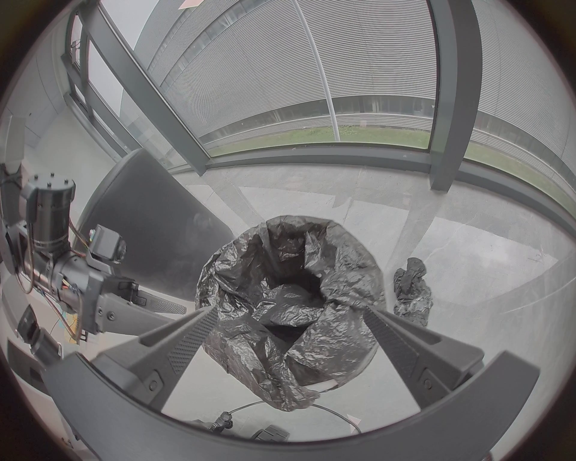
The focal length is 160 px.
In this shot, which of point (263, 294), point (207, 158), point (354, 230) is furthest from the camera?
point (207, 158)

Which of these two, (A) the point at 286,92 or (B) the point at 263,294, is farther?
(A) the point at 286,92

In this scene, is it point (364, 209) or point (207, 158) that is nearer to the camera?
point (364, 209)

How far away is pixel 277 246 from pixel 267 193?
1.580ft

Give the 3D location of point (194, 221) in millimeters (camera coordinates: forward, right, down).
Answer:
(370, -242, -25)

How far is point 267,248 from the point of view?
241 millimetres

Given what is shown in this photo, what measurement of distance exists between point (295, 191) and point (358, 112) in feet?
1.334

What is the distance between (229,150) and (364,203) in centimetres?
95.8

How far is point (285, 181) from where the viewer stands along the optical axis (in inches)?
26.68

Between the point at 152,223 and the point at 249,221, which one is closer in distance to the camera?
the point at 152,223

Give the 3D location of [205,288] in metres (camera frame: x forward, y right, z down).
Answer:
(0.210, -0.124, 0.086)

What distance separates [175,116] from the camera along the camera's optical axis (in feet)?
2.621

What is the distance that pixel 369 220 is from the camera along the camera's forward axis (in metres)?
0.440

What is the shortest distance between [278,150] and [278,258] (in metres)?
0.704

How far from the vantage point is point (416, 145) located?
0.442 meters

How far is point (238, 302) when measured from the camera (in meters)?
0.230

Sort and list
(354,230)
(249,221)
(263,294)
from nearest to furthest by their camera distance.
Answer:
(263,294), (354,230), (249,221)

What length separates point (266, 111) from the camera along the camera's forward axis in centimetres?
62.7

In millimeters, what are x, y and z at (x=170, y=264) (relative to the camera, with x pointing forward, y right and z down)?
(313, -279, 79)

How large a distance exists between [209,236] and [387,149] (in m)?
0.710

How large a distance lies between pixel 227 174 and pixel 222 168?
148mm

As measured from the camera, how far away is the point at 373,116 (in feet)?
1.483

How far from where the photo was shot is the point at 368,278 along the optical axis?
14.9 cm
